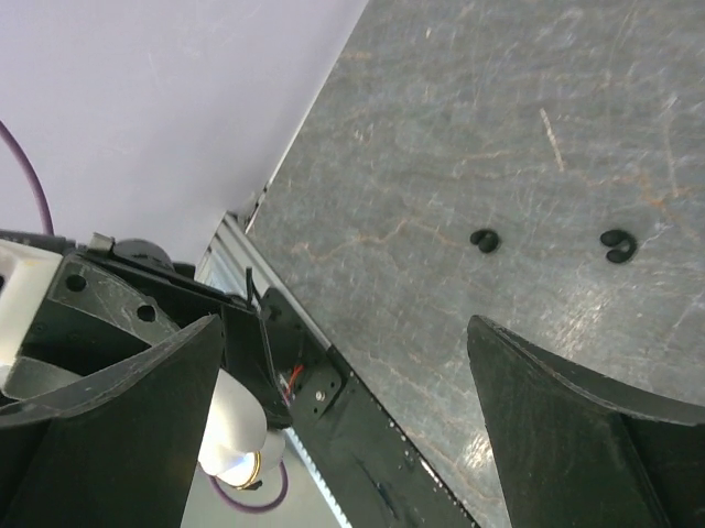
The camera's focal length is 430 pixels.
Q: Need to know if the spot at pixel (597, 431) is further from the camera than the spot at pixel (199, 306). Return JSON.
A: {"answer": false}
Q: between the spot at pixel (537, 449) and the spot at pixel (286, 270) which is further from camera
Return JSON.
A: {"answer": "spot at pixel (286, 270)"}
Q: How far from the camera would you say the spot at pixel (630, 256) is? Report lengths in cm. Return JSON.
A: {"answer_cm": 32.8}
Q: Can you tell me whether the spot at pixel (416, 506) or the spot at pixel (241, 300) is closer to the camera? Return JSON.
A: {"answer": "spot at pixel (241, 300)"}
